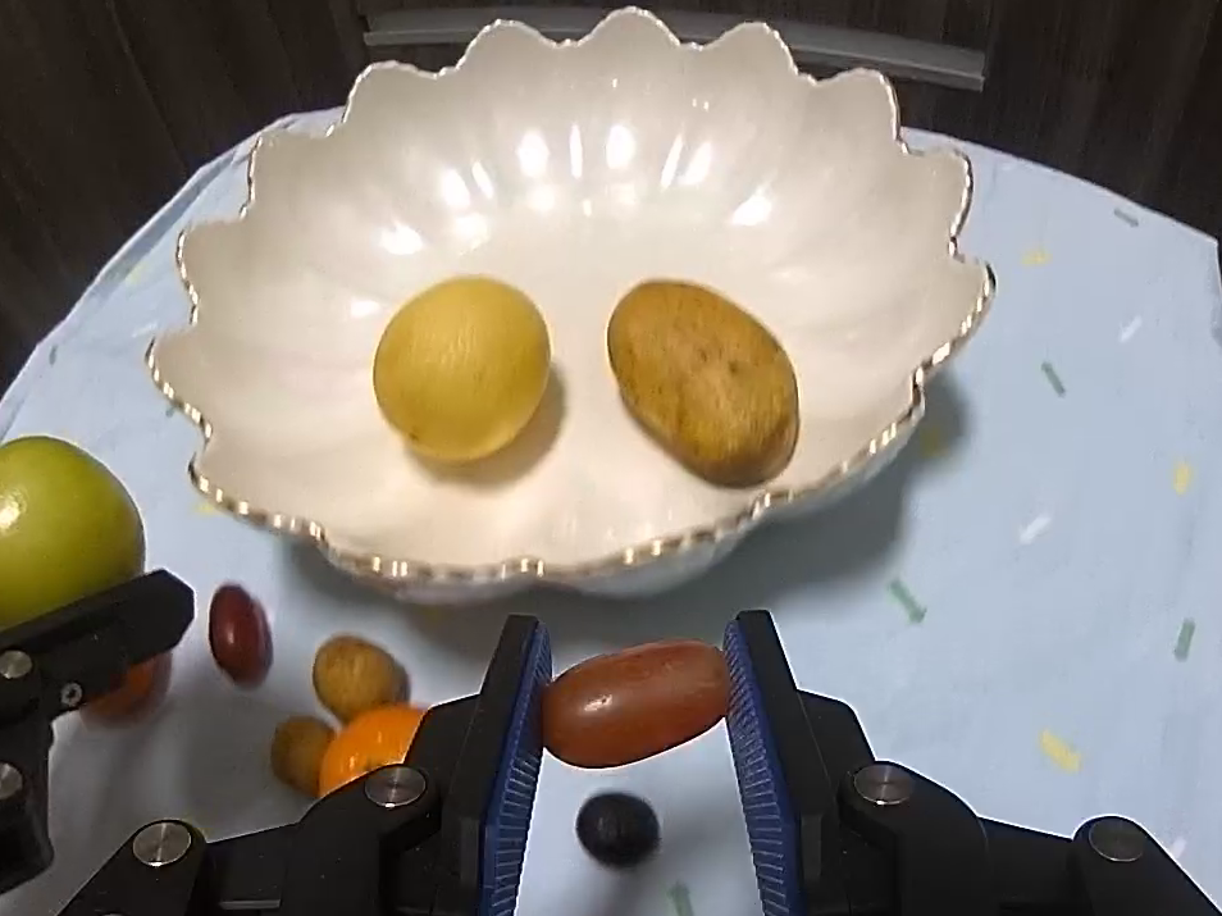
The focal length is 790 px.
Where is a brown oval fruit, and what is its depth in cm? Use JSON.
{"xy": [703, 379], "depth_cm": 23.5}
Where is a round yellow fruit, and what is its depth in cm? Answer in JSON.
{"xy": [464, 367], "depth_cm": 22.5}
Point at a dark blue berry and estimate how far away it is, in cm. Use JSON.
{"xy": [618, 828], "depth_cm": 18.3}
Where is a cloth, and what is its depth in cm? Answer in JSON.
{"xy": [1072, 572], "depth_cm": 22.0}
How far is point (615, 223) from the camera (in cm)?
33.7
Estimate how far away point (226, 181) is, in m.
0.394
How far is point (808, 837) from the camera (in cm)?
6.9
